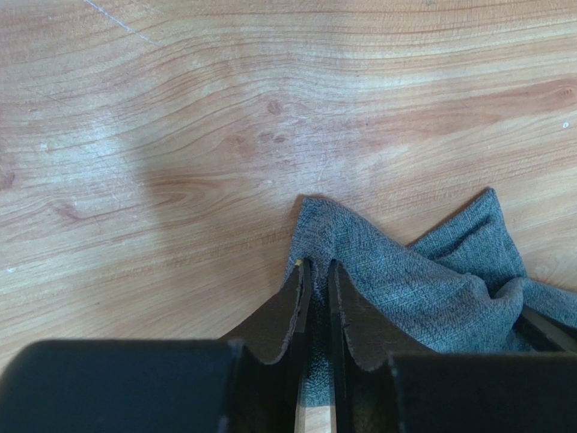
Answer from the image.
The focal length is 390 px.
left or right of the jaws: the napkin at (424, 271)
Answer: right
